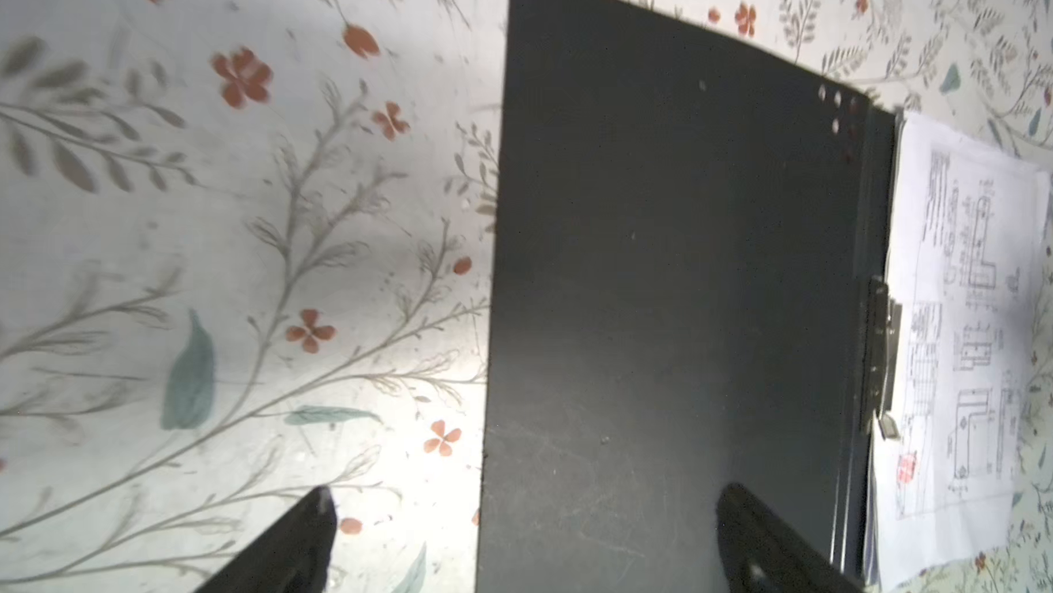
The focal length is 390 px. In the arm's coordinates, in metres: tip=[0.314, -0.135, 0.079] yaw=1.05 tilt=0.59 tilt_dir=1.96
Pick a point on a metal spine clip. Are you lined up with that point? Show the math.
Metal spine clip: pixel (884, 310)
Going straight down, the gripper lands at: (459, 421)
Offset right in the image: about 0.288 m
Offset up in the image: about 0.035 m
Image right, in the arm's axes = (cos(yaw), sin(yaw)) = (cos(1.05), sin(1.05)) = (0.498, 0.867)
Image up, in the arm's axes = (-sin(yaw), cos(yaw)) = (-0.867, 0.498)
Move = offset right * image right + offset up * image up = 0.288 * (0.498, 0.867) + 0.035 * (-0.867, 0.498) = (0.113, 0.267) m
Goal = tip + move = (0.314, -0.135) + (0.113, 0.267) = (0.427, 0.132) m
Length of the move = sqrt(0.113^2 + 0.267^2) = 0.290 m
Lined up (within 0.02 m)? 0.290 >= 0.02, so no
